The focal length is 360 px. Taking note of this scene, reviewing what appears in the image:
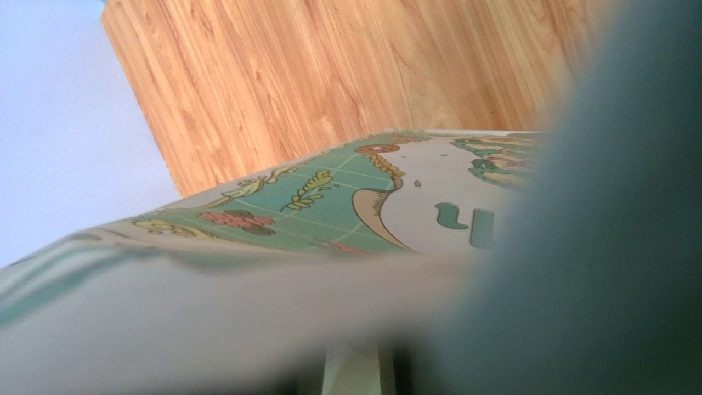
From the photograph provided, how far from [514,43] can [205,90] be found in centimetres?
41.4

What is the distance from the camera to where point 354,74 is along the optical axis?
0.344m

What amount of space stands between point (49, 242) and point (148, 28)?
349mm

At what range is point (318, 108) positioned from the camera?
1.265 feet

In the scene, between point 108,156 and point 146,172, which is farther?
point 146,172

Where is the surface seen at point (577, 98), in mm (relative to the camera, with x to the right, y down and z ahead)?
(151, -70, 241)

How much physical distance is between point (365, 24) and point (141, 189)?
1.648 ft

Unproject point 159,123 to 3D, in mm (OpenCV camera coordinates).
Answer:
(-343, -136, 616)

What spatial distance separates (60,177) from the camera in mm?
537

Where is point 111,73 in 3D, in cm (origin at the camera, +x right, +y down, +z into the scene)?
(-43.1, -22.4, 62.1)

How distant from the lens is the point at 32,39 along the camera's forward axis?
1.806 ft

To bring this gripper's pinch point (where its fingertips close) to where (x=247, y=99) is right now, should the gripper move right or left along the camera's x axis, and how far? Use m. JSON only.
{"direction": "left", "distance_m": 0.137}

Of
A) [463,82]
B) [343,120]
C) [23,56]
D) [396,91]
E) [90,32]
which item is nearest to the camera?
[463,82]

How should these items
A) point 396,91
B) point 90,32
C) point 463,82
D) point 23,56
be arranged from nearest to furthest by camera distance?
point 463,82 → point 396,91 → point 23,56 → point 90,32

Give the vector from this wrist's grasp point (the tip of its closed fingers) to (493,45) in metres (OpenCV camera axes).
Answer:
(0.103, -0.134, 0.112)

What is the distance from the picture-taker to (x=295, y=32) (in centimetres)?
37.0

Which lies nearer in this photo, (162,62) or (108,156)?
(162,62)

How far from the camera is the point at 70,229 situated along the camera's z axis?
1.742 ft

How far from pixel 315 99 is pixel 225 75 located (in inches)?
6.29

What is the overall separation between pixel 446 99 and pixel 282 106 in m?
0.204

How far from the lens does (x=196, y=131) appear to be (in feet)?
1.815

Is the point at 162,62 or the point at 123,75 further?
the point at 123,75

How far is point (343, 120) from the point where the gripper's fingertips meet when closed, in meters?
0.244

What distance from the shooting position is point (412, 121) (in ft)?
1.060

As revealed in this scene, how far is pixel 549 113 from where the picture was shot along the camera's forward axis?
255mm

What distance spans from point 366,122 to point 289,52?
0.121 m
